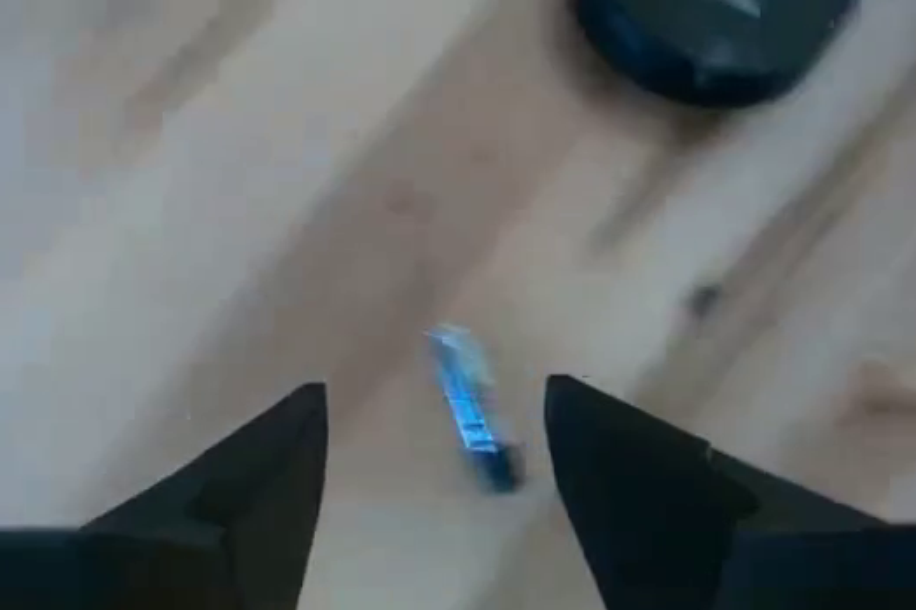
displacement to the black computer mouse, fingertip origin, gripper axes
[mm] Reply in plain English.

For the tool tip to get to the black computer mouse, move it 64 mm to the right, 66 mm up and 41 mm forward.

